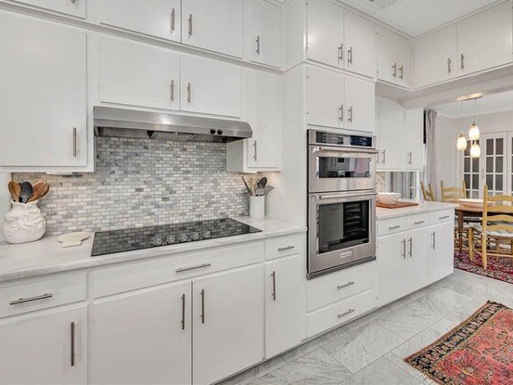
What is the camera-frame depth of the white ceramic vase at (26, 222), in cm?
158.8
